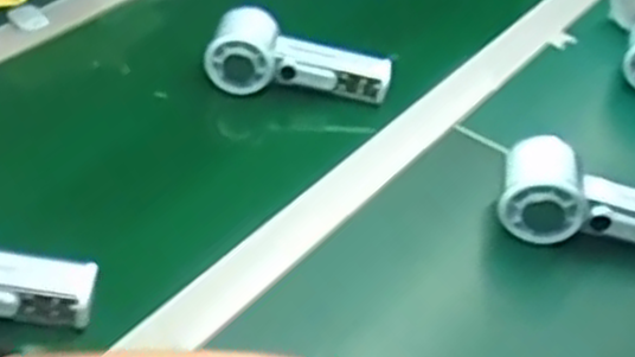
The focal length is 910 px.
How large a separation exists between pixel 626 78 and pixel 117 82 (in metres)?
0.47

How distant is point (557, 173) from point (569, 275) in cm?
8.2

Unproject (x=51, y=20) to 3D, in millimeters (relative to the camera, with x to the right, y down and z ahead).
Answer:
(-257, -153, 861)

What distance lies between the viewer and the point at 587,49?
898mm

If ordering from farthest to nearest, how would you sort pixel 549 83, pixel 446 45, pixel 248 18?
pixel 446 45 → pixel 549 83 → pixel 248 18

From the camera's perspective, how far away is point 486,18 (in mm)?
1124

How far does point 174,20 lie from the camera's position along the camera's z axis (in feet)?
3.21

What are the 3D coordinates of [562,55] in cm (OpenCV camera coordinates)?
(23.8, -12.1, 91.5)

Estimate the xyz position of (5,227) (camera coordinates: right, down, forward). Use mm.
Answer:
(-292, 46, 832)

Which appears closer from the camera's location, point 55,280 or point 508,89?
point 55,280

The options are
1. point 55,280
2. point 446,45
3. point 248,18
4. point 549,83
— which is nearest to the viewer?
point 55,280

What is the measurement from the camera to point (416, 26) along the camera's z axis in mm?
1179

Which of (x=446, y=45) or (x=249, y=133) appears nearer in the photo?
(x=249, y=133)

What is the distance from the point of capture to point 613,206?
66.5 centimetres

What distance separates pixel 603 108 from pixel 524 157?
29.9 cm

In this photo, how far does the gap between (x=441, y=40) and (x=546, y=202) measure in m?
0.55

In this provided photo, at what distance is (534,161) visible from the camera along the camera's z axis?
0.68 m

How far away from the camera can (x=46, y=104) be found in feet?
2.60

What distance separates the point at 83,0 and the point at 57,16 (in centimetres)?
4.1

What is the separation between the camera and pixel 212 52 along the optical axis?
77.5 cm

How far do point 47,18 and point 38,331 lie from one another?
386 mm

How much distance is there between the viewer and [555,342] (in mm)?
756

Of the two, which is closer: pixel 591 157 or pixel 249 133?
pixel 249 133
